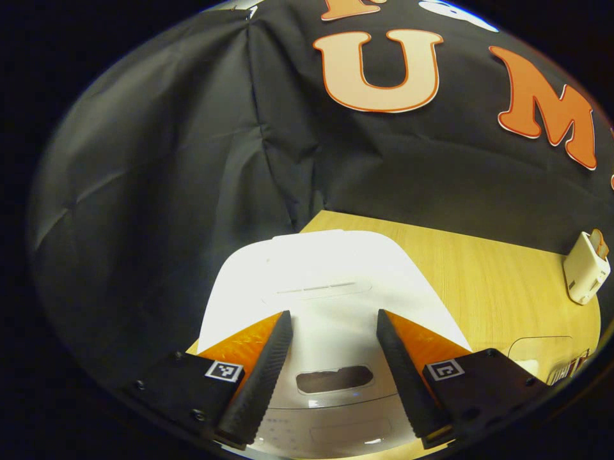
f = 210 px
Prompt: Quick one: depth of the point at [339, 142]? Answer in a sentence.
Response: The z-distance from the camera to the point at [339, 142] is 50.0 cm.

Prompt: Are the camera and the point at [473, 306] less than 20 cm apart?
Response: No

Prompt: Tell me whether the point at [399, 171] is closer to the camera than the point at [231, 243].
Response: Yes

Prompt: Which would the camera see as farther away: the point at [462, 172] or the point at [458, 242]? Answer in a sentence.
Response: Of the point at [462, 172] and the point at [458, 242], the more remote from the camera is the point at [458, 242].

